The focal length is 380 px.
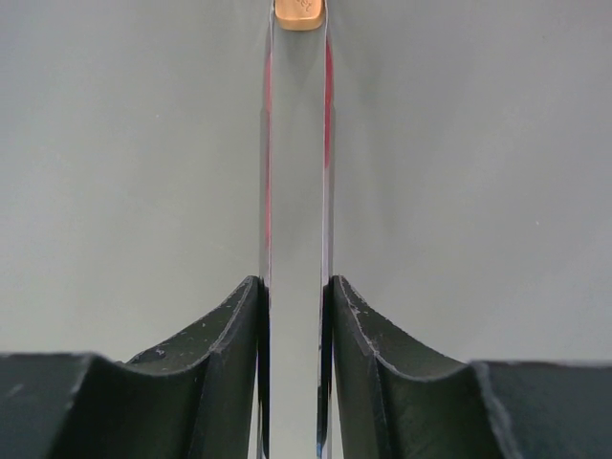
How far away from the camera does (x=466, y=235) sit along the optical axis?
234 millimetres

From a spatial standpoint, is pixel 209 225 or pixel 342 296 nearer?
pixel 342 296

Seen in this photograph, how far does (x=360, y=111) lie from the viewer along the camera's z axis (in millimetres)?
217

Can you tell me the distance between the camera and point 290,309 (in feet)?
0.804

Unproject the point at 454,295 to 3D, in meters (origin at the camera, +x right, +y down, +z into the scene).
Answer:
(0.097, 0.041, 0.244)

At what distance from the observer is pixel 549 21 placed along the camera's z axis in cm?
20.7

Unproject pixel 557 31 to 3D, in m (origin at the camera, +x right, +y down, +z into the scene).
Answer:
(0.141, -0.113, 0.208)

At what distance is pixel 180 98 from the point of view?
0.215 m

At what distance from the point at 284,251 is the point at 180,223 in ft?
0.219

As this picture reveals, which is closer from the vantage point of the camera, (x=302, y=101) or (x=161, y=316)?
(x=302, y=101)

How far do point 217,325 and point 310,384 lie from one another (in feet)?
0.613

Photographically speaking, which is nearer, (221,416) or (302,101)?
(221,416)

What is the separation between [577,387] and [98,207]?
25.0cm

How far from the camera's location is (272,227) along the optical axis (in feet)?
0.761

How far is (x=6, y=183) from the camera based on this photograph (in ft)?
0.741

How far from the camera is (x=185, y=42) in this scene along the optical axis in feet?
0.683

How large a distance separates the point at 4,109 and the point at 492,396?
0.279m

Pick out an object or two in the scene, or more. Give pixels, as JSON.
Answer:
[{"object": "light tan chocolate", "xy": [298, 11]}]
